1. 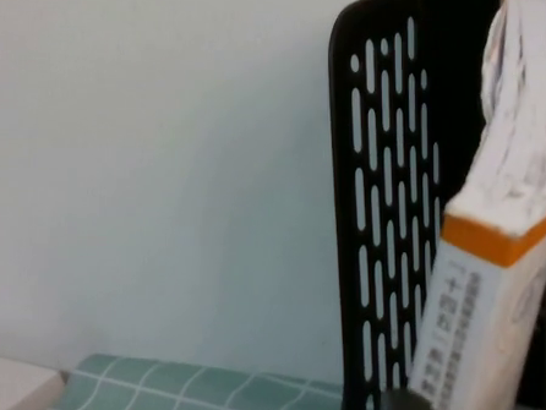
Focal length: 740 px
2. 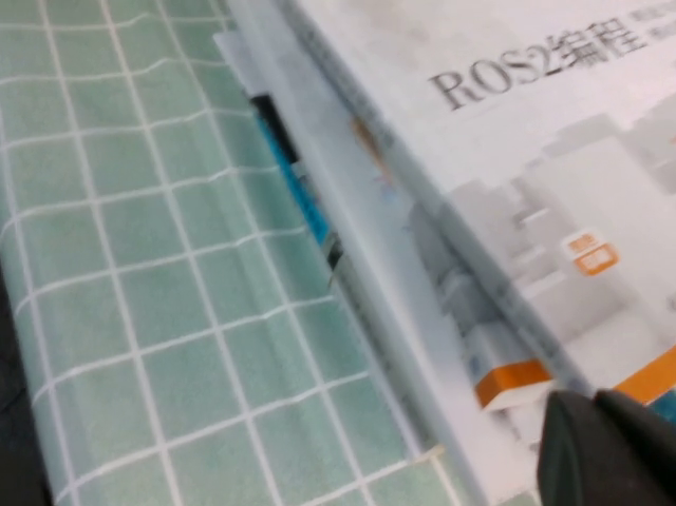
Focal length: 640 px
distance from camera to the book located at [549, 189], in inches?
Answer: Maybe 8.4 inches.
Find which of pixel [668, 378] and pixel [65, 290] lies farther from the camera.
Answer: Pixel [65, 290] is further away.
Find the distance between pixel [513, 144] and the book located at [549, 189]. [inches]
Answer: Around 0.8 inches.
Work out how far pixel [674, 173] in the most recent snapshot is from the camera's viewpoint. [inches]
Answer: 8.9 inches, roughly.
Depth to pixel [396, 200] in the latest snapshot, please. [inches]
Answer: Maybe 11.1 inches.
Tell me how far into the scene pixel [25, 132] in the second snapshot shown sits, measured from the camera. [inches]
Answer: Somewhere near 14.5 inches.
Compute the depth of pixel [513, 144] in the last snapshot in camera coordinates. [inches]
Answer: Roughly 8.8 inches.
